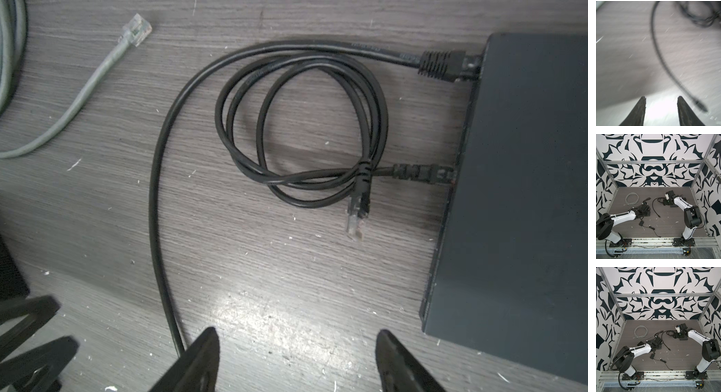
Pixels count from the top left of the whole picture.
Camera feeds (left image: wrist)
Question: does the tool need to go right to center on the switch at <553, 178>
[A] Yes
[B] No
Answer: [A] Yes

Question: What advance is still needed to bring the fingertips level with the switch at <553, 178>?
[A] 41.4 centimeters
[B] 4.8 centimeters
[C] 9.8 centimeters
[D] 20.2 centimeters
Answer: [B] 4.8 centimeters

